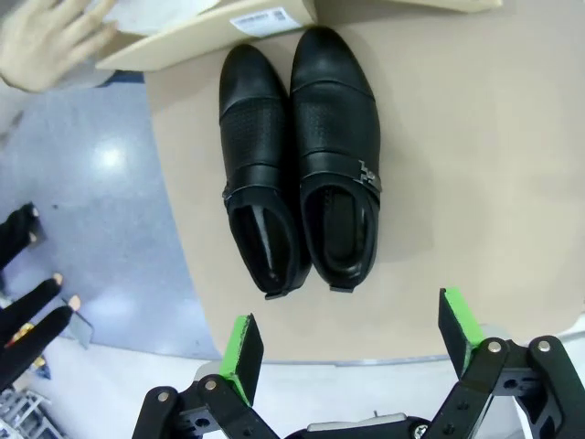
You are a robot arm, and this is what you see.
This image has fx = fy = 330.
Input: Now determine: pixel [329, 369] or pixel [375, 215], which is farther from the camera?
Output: pixel [329, 369]
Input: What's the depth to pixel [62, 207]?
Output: 1.69 m
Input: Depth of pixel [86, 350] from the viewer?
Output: 2.13 m
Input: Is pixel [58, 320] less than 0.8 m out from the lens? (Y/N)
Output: N
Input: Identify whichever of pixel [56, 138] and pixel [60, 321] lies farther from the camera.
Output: pixel [60, 321]
